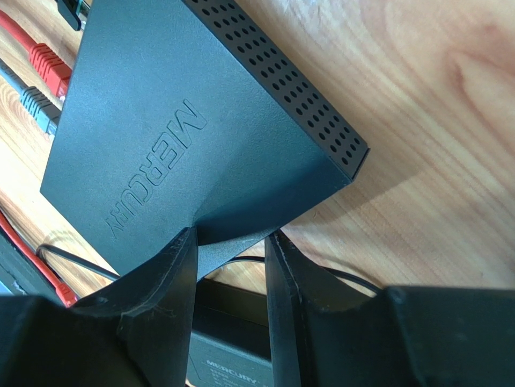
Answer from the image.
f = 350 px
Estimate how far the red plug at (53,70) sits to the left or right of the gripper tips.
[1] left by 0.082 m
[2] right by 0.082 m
1
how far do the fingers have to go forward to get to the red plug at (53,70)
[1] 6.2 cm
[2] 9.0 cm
1
